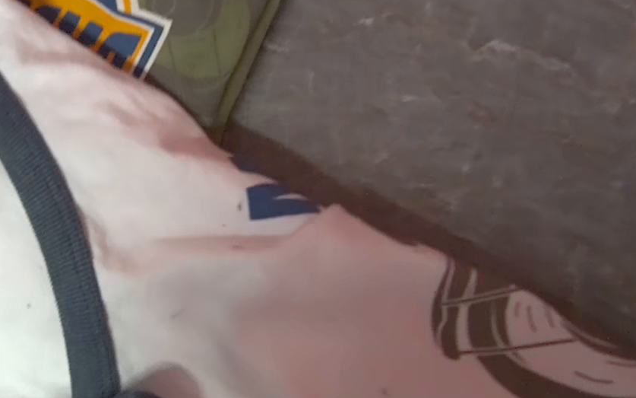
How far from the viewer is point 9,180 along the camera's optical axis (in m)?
0.16

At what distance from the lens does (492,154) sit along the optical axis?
0.23 m

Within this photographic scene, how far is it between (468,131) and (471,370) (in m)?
0.09

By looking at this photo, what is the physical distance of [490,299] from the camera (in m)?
0.19

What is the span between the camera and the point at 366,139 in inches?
8.74

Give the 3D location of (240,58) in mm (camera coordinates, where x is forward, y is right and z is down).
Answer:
(205, -33, -53)

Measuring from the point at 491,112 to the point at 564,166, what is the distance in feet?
0.11

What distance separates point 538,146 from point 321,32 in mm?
97

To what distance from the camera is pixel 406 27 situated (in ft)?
0.79

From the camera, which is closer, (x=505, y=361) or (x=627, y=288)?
(x=505, y=361)

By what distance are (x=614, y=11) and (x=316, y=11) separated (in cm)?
12.3

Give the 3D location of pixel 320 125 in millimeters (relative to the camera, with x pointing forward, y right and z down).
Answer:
(221, -2, -28)

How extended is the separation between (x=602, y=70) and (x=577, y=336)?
10.9cm

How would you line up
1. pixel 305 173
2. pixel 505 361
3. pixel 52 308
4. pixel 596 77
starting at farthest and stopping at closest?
pixel 596 77 → pixel 305 173 → pixel 505 361 → pixel 52 308

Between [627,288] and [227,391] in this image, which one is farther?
[627,288]

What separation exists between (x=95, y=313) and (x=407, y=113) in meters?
0.15

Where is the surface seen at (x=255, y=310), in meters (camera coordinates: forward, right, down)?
(0.168, -0.022, 0.034)

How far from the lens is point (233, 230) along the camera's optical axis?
0.17 metres

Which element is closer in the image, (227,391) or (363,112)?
(227,391)

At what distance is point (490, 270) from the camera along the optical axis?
21.4cm

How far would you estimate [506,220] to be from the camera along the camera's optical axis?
0.22m

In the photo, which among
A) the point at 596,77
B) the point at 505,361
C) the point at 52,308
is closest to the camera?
the point at 52,308

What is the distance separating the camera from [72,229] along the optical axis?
159 millimetres
